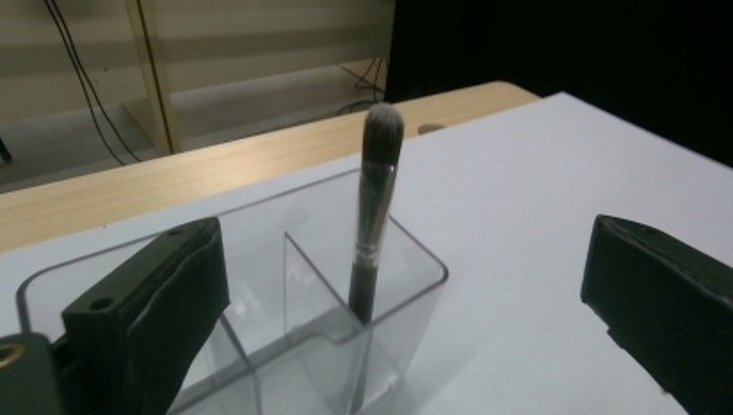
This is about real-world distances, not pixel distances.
Q1. Determine the distance from pixel <507, 360> to pixel <255, 309>.
A1. Measured point to point, pixel <507, 360> and pixel <255, 309> are 14.8 cm apart.

Q2. how far apart pixel <294, 239> and pixel <216, 22>
A2. Pixel <294, 239> and pixel <216, 22> are 133.2 cm apart.

Q3. distance pixel <363, 250> and pixel <700, 364>
A3. Measured point to point, pixel <363, 250> and pixel <700, 364> are 11.8 cm apart.

